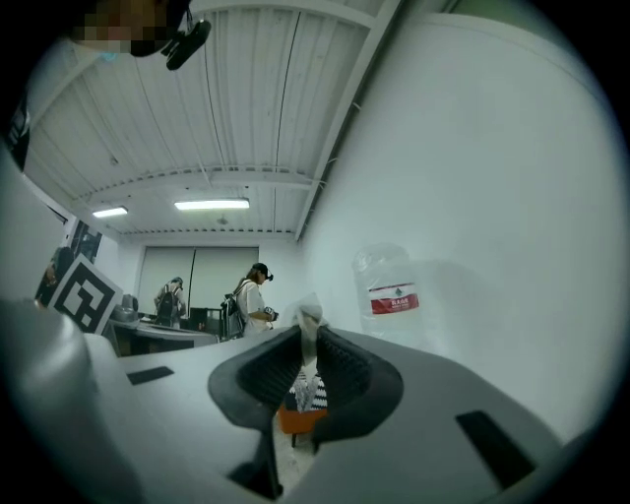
additional distance pixel (201, 228) beyond pixel (362, 191)	2.02 meters
distance from camera to pixel (291, 157)	1.77 meters
Distance (pixel (201, 228), pixel (362, 191))	3.79 meters
pixel (287, 272) range from camera	3.45 meters
pixel (323, 115) ↔ pixel (291, 157) distance	0.68 meters
camera range gap pixel (309, 227) over pixel (323, 115)	1.76 meters
